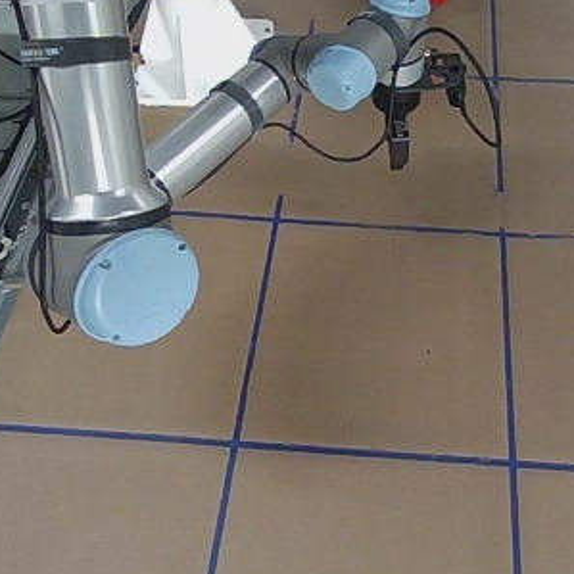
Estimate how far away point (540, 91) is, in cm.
144.9
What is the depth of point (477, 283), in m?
1.182
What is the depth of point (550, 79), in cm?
146.7
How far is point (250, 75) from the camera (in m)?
0.910
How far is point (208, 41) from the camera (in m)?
1.338
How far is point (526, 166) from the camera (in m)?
1.326
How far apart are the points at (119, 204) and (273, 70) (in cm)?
35.2
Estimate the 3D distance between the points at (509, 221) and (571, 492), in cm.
47.4
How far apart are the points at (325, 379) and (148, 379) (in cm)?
27.0
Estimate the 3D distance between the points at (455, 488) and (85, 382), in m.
0.575
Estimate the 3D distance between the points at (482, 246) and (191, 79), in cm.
65.6
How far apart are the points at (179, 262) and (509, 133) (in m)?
0.874
